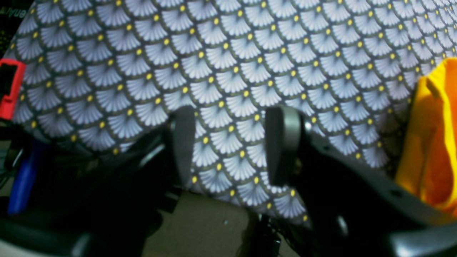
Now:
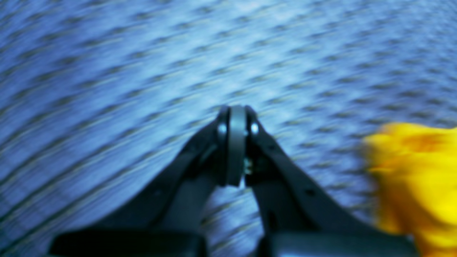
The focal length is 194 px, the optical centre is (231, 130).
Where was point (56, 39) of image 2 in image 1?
out of view
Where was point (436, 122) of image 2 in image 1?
out of view
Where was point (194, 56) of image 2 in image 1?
out of view
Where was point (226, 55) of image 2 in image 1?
out of view
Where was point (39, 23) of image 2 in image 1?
out of view
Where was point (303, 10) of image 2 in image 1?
out of view
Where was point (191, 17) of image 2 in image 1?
out of view
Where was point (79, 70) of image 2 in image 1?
out of view
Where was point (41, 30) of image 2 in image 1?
out of view
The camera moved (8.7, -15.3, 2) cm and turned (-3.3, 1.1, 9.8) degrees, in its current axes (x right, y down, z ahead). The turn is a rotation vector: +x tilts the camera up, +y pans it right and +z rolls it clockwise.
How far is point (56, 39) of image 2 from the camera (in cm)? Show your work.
Match in image 1: out of view, so can't triangulate
Depth ≈ 17.7 cm
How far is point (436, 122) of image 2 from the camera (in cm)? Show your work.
Match in image 1: out of view, so can't triangulate
Depth ≈ 21.2 cm
